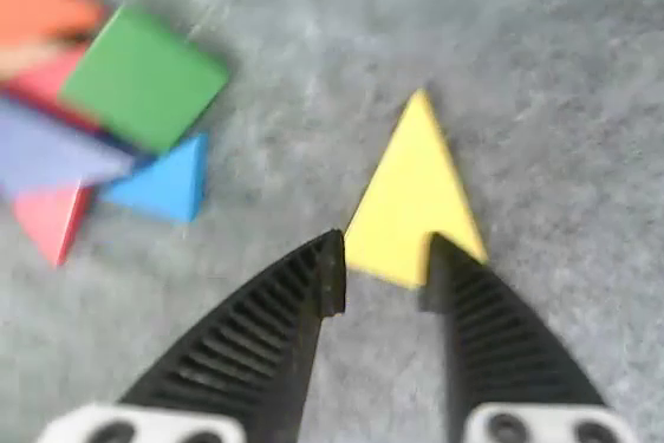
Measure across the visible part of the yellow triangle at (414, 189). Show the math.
Actual size ≈ 3.9 cm
Endpoints: (355, 213), (456, 174)
Size in the image = √((456 − 355)² + (213 − 174)²) = 108 px
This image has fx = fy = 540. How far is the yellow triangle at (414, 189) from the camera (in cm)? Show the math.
Depth = focal length × actual size ÷ size in the image = 540 × 3.9 ÷ 108 = 19.5 cm
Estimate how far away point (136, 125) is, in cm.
16.9
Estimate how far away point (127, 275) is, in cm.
20.8
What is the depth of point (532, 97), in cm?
17.6
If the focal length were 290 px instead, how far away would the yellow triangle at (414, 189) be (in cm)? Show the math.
Depth = focal length × actual size ÷ size in the image = 290 × 3.9 ÷ 108 = 10.5 cm
